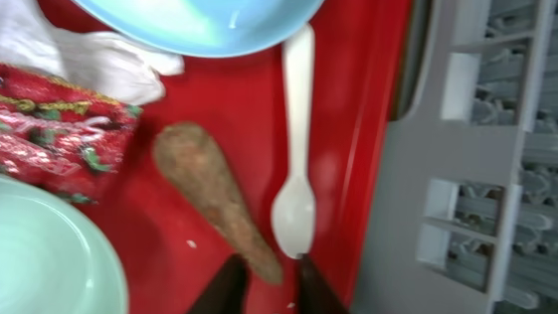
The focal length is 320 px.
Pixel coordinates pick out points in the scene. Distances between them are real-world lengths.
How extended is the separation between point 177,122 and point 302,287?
14.2 centimetres

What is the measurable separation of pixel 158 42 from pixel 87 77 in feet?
0.130

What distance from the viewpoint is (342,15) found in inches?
9.22

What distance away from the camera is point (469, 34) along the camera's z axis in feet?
0.681

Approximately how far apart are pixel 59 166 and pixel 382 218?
0.681 feet

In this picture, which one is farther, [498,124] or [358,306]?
[358,306]

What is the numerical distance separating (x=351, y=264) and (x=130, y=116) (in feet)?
0.598

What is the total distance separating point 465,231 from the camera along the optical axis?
19.4 cm

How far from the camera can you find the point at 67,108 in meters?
0.144

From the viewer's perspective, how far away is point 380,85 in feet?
0.802

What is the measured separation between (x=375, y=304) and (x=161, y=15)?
9.41 inches

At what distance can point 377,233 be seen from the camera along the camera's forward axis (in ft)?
0.798

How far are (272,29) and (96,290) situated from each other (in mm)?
177

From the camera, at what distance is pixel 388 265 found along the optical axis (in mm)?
233

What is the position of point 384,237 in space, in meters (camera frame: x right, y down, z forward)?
(0.077, 0.060, 0.238)

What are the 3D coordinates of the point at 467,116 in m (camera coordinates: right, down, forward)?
(0.121, -0.026, 0.208)

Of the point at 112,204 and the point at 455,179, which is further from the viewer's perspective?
the point at 455,179

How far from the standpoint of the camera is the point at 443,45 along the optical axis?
21.6 cm

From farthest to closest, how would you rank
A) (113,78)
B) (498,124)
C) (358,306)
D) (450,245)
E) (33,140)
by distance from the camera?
(358,306) > (450,245) > (498,124) > (113,78) > (33,140)

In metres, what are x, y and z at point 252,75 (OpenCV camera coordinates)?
(-0.017, -0.053, 0.207)

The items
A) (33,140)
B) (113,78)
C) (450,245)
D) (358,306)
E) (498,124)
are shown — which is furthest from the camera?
(358,306)

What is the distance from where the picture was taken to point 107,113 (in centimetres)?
15.3
